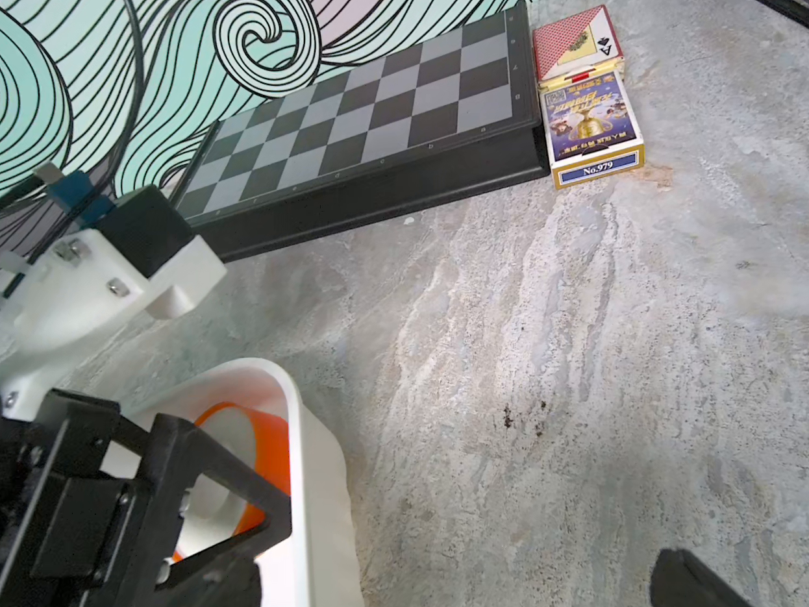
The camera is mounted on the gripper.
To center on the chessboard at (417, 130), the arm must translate left.
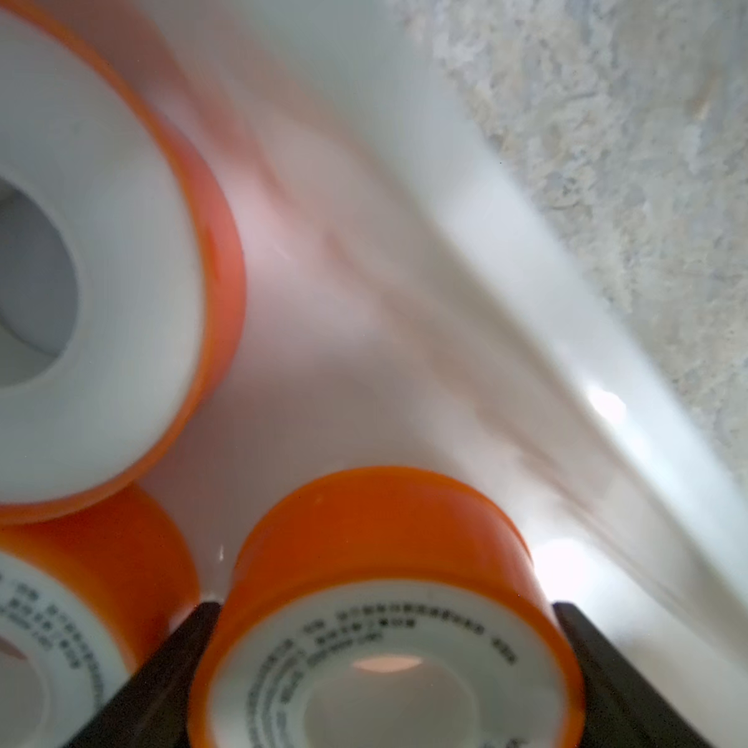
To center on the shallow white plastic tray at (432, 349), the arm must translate right.
